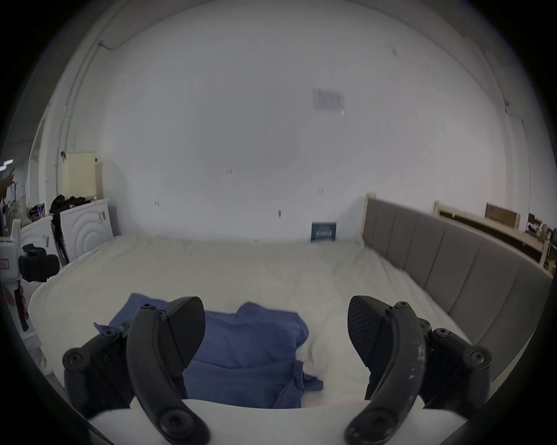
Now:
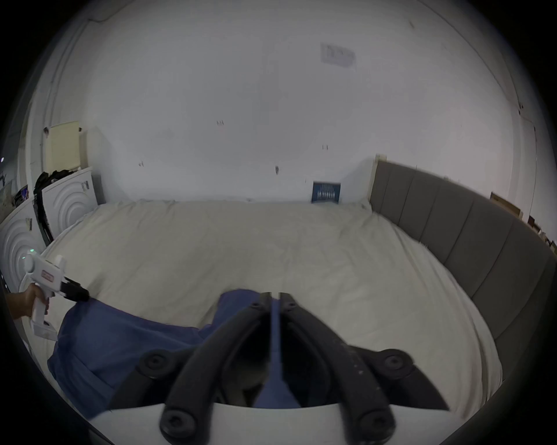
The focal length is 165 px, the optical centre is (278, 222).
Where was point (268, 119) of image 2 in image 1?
[270, 169]
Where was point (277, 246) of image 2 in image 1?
[280, 282]
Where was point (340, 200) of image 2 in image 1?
[336, 238]
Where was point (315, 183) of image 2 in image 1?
[313, 224]
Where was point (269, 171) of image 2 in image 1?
[272, 215]
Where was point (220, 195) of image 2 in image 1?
[230, 236]
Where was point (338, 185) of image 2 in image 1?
[334, 224]
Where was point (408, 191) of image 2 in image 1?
[393, 226]
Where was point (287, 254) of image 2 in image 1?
[288, 288]
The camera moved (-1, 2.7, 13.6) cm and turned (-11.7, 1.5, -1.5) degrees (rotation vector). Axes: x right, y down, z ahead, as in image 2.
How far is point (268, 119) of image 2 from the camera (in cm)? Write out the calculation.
Same point in image 1: (270, 169)
Lens distortion: too large to triangulate
Depth ~ 79.7 cm
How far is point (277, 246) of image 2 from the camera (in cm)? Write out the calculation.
Same point in image 1: (280, 282)
Lens distortion: small
Corrected for the turn = (280, 282) rotated by (11.7, -1.5, 1.5) degrees = (275, 246)
Disparity in x = 275 - 277 = -2 px, too small to triangulate
Depth ~ 51.5 cm
